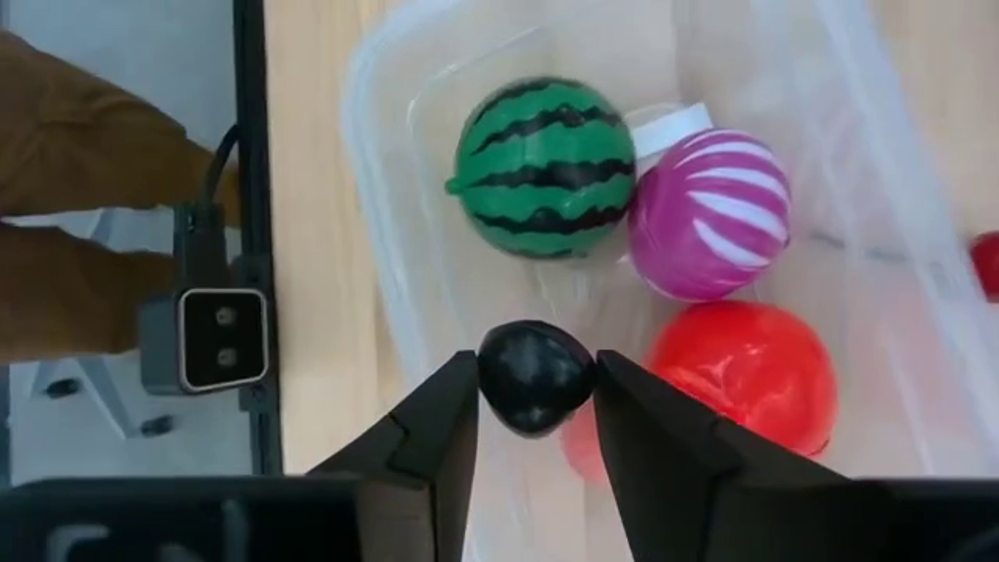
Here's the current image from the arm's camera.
If x-coordinates increased from the right edge toward the left edge, would the green striped ball @ (542, 184) have a lower x-coordinate than the small red ball @ (987, 242)?
Answer:
no
To start with the rightmost of the two items in the image, which should the arm pick up, the small red ball @ (987, 242) or the green striped ball @ (542, 184)?
Answer:
the small red ball
